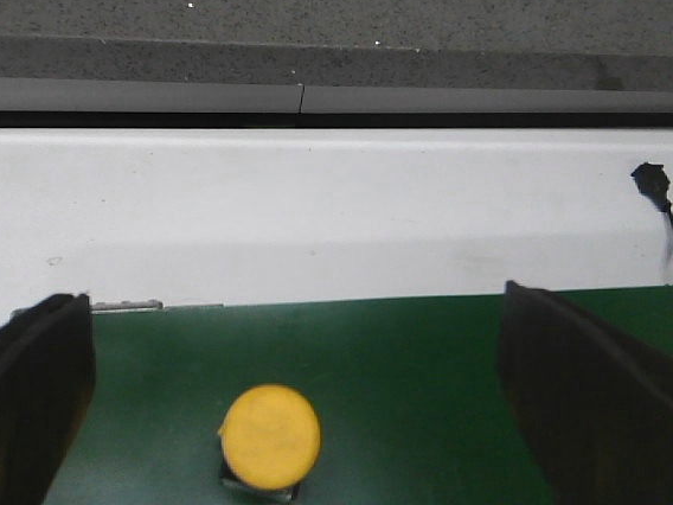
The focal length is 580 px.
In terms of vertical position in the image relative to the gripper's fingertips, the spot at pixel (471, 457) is further down.
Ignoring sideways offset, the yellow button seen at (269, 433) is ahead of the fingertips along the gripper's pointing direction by 3.1 in.
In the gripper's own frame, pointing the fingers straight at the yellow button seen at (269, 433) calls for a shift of 0.3 in to the left and 3.5 in down.
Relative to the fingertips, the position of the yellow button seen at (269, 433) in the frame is lower.
